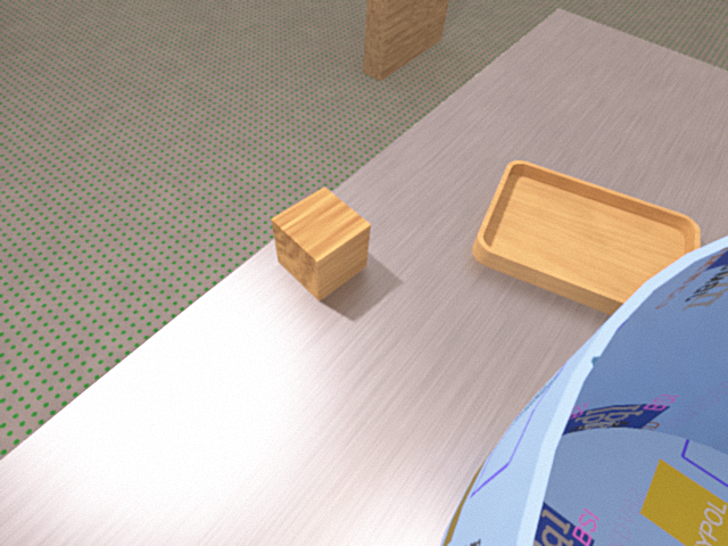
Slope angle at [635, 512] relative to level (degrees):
0°
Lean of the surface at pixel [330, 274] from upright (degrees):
0°
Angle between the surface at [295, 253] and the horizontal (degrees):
90°
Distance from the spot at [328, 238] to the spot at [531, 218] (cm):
16.1 cm
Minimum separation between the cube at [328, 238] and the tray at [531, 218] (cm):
7.5 cm
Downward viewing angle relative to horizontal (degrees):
54°
